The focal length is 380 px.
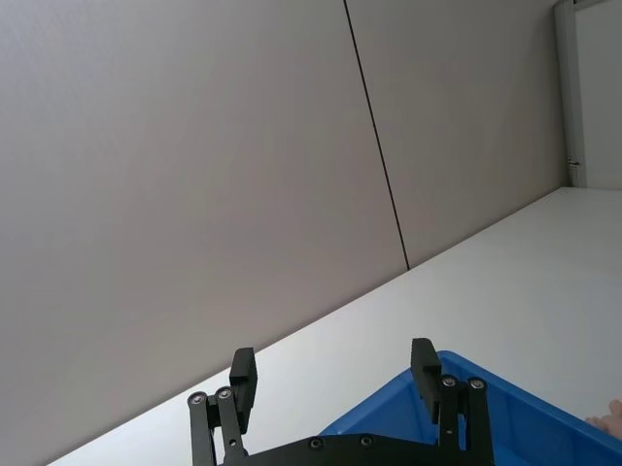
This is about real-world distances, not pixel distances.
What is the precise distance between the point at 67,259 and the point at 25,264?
1.47 inches

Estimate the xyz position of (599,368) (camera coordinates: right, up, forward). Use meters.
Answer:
(0.265, -0.131, 0.350)

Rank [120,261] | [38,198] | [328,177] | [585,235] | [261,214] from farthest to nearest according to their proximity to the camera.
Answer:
[585,235] > [328,177] > [261,214] > [120,261] > [38,198]

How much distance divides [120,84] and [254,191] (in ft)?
0.638

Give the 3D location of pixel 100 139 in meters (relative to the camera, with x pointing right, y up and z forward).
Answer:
(-0.232, 0.096, 0.415)

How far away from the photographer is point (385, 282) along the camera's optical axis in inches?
24.71

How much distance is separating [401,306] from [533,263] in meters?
0.205

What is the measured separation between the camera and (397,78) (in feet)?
1.901

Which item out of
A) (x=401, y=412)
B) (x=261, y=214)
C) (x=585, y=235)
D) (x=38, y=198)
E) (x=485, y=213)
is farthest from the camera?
(x=485, y=213)

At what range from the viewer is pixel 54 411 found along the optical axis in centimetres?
42.7

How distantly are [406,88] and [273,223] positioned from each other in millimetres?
296

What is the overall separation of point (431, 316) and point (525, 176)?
0.409 meters

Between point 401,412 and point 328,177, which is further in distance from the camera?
point 328,177

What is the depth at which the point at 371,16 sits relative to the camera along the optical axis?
0.545 m

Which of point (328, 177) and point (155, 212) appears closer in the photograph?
point (155, 212)

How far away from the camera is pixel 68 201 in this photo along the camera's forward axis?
0.408m

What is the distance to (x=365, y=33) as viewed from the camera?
1.792 feet

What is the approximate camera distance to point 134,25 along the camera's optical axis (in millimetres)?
418

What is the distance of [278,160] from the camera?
514mm

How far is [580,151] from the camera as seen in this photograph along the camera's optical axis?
71.0 centimetres

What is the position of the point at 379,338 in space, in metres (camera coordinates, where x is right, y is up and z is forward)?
(0.085, -0.142, 0.489)

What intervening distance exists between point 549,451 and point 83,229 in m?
0.465

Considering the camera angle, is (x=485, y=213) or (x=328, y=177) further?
(x=485, y=213)
